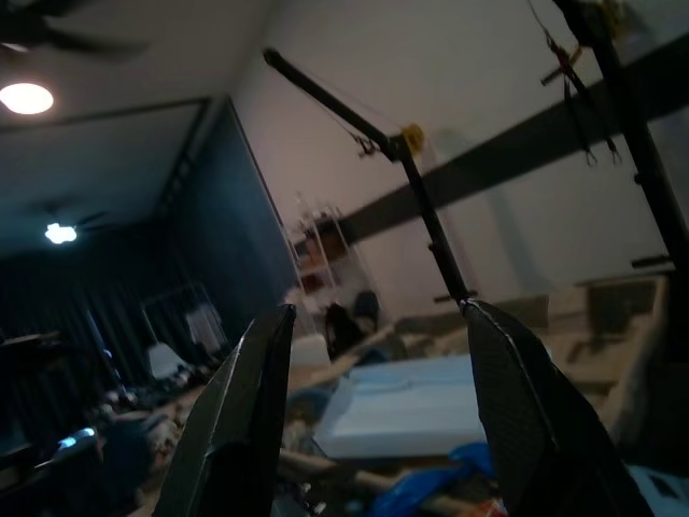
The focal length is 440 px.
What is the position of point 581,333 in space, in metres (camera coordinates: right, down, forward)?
(0.231, 0.081, 0.419)

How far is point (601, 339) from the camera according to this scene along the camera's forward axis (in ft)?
1.333

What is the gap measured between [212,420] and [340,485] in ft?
0.931

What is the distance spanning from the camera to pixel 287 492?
359mm

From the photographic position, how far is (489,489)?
0.787 feet

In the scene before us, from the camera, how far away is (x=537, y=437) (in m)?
0.069

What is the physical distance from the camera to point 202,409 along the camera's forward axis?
7.3 centimetres

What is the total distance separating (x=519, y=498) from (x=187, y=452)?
57 millimetres

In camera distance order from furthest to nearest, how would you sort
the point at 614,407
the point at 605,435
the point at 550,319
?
the point at 550,319
the point at 614,407
the point at 605,435

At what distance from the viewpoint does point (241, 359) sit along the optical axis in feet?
0.270

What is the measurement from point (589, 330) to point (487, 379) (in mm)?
386

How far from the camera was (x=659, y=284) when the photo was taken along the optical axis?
0.394m

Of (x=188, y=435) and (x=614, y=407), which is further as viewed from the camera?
(x=614, y=407)

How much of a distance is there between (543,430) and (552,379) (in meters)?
0.012

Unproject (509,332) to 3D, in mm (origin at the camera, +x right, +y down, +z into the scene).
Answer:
(34, 17, 89)

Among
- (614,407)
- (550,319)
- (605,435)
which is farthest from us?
(550,319)

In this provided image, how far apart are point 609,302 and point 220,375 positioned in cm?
43.5

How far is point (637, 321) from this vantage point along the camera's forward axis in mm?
392

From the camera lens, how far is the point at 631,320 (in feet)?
1.298

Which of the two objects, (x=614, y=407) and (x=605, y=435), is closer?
(x=605, y=435)

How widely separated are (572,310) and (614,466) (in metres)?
0.420

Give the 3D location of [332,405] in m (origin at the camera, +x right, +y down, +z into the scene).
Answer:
(-0.011, 0.144, 0.401)
